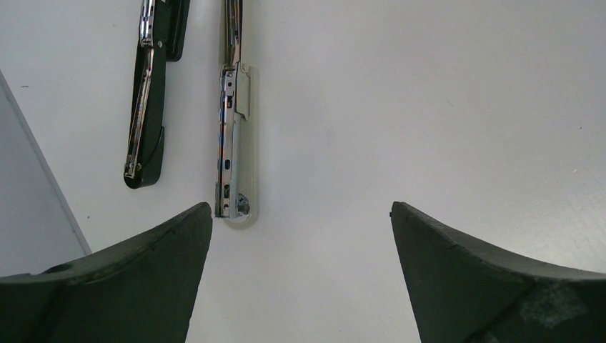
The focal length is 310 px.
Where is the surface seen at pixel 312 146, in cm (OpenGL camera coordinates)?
(0.6, 2.5, -27.7)

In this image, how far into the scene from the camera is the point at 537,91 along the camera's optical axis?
0.747 feet

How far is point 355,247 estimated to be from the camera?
0.266 meters

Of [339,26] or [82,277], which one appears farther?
[339,26]

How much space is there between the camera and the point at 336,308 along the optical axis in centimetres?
27.0

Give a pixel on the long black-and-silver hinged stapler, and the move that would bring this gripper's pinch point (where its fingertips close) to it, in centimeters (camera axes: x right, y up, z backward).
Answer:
[152, 107], offset (-14.9, 8.3, -15.4)

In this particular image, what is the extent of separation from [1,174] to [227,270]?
0.329 metres

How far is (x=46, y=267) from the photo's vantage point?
0.364m

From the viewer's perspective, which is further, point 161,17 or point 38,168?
point 38,168

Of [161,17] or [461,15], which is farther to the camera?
[161,17]

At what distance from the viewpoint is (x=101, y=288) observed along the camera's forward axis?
0.068m

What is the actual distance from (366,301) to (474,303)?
20.0cm

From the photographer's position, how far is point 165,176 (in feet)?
1.063

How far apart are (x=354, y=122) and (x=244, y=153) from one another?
0.105 metres

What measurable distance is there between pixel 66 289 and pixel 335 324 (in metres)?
0.250

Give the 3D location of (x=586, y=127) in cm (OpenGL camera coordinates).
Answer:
(20.2, 3.4, -21.9)

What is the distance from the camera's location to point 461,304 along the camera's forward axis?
0.281 ft

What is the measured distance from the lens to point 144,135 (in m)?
0.301
